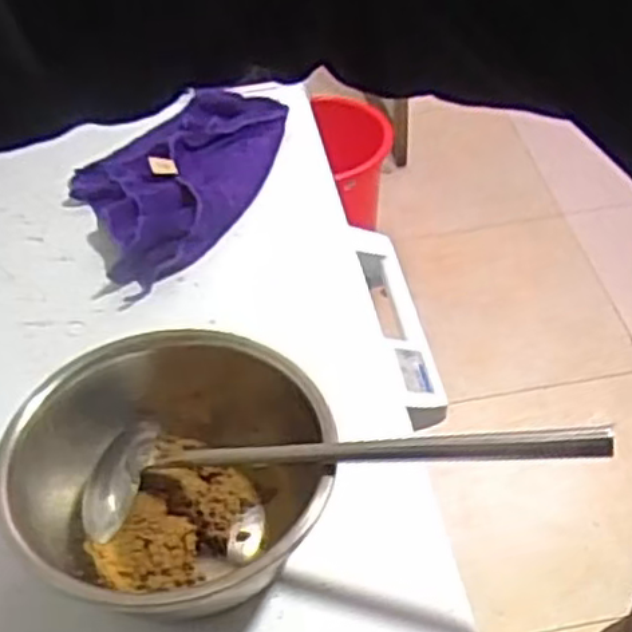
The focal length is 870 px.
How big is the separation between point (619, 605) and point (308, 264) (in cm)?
100.5

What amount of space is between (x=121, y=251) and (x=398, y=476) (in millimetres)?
488

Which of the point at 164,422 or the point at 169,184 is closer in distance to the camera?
the point at 164,422

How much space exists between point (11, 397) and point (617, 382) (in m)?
1.479

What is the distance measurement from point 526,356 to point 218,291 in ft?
3.991

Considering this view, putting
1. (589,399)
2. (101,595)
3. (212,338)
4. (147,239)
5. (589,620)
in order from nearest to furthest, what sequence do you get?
1. (101,595)
2. (212,338)
3. (147,239)
4. (589,620)
5. (589,399)

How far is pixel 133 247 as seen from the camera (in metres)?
1.079

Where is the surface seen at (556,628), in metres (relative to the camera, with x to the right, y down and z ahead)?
(0.470, 0.607, 1.629)

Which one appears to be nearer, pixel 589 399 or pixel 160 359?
pixel 160 359

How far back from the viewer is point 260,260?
115.2 cm

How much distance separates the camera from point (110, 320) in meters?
1.037

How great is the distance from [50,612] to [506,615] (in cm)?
110.1

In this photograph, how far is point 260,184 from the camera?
3.991ft

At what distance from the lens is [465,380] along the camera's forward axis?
2.059m

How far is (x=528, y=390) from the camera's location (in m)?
2.045

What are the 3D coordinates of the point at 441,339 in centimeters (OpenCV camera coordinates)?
(30.9, 6.1, 217.7)

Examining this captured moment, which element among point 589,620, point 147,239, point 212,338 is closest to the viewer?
point 212,338

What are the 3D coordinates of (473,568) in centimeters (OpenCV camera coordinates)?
(31.8, 50.8, 170.7)

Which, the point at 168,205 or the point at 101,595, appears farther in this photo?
the point at 168,205

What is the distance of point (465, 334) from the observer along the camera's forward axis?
218.7 cm

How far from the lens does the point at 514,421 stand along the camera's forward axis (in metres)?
2.039

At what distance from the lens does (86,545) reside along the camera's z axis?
2.610ft

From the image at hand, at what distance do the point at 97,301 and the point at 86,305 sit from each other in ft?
0.045
